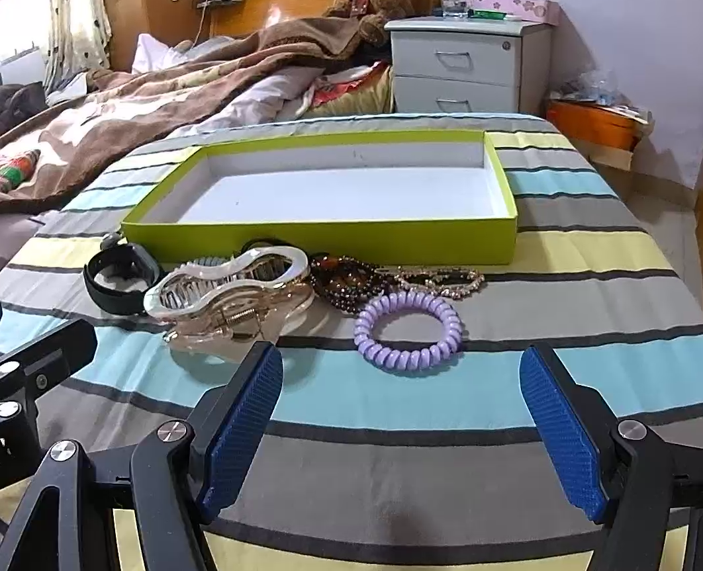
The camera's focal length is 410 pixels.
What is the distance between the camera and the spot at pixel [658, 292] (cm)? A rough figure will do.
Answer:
20 centimeters
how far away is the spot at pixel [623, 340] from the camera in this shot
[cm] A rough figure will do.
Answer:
18 centimeters
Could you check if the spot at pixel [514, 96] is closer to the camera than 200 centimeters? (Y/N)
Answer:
Y
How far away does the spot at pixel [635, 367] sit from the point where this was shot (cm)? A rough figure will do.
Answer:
16 centimeters
